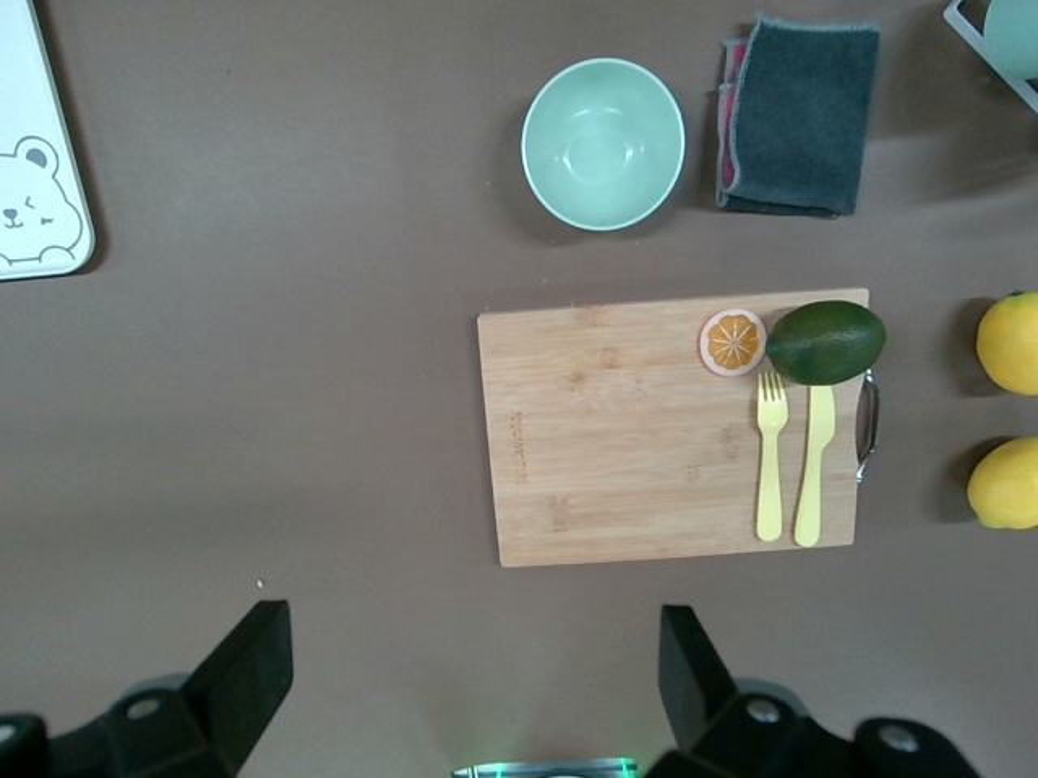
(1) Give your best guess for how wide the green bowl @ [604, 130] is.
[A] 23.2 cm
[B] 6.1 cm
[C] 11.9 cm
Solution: C
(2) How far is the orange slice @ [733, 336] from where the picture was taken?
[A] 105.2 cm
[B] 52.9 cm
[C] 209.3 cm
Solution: B
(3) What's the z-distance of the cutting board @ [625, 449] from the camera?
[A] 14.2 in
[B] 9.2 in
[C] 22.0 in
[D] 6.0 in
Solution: C
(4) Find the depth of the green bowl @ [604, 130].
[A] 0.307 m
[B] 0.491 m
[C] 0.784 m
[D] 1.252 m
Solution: B
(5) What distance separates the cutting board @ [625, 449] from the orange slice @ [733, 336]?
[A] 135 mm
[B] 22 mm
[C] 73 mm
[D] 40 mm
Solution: A
